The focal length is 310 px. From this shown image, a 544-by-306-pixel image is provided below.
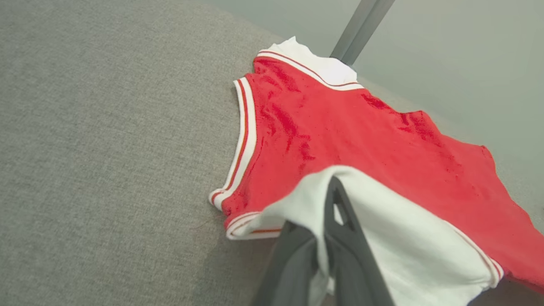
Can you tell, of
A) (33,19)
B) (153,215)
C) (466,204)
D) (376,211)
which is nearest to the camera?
(376,211)

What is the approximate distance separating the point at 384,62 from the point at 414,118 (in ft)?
1.431

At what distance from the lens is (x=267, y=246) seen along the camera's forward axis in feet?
0.771

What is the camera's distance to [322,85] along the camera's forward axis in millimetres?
385

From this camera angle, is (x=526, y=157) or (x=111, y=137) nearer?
(x=111, y=137)

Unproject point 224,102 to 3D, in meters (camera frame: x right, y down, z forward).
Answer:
(-0.046, -0.049, 0.313)

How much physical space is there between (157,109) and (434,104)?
2.672ft

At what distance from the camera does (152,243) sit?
211mm

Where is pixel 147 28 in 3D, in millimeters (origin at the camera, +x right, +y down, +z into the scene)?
(-131, -132, 347)

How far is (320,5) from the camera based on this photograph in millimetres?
714

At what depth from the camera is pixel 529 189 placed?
18.67 inches

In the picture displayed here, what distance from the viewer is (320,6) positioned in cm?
71.6

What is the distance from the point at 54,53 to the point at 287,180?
0.224 m

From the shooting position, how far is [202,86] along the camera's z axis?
316mm

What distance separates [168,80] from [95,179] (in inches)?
4.79

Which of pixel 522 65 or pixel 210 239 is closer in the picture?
pixel 210 239

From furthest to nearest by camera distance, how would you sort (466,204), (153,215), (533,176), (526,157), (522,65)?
(526,157) > (522,65) > (533,176) > (466,204) > (153,215)

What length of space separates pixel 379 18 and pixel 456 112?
1.258 feet

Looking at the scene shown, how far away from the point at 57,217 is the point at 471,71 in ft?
2.996

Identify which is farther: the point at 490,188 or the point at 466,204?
the point at 490,188

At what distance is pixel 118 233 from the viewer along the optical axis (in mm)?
208

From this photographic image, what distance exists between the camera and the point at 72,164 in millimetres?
224

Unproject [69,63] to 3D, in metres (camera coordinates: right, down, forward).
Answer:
(-0.169, -0.075, 0.278)
